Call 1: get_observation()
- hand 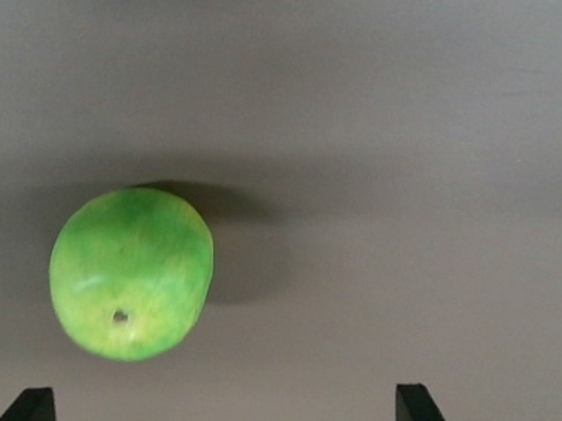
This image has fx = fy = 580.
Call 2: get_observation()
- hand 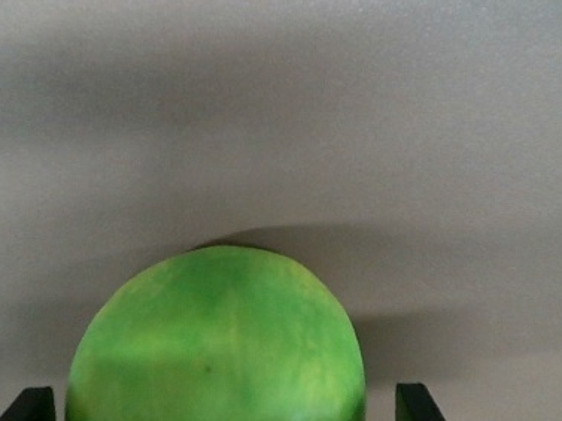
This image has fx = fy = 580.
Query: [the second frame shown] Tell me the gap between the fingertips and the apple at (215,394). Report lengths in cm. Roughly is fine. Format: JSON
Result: {"result_cm": 4}
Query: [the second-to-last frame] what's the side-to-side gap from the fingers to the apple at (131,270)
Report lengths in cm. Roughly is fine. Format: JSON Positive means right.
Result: {"right_cm": -5}
